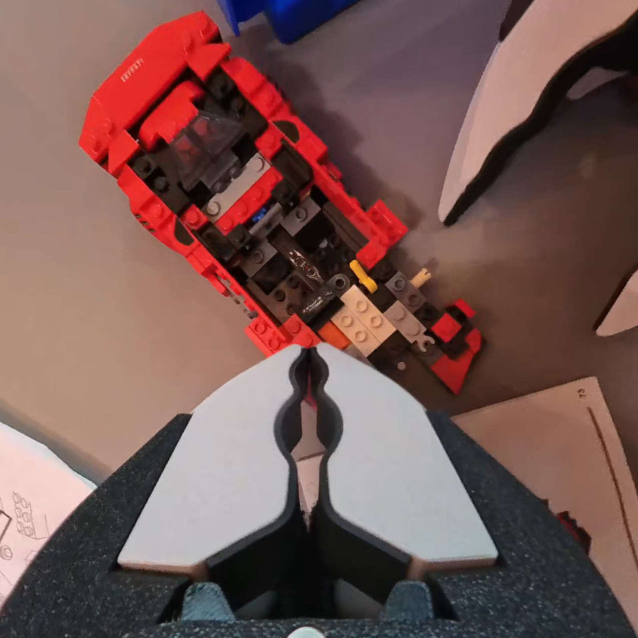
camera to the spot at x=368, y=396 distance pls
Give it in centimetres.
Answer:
approximately 9.9 cm
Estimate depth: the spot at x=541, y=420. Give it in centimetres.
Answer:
approximately 16.1 cm
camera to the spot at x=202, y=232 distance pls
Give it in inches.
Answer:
approximately 6.3 in
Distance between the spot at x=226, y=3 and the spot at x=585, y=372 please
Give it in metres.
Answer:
approximately 0.186 m
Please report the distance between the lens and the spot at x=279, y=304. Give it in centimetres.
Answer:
approximately 16.2 cm
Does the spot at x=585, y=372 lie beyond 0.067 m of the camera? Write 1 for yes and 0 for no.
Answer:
1
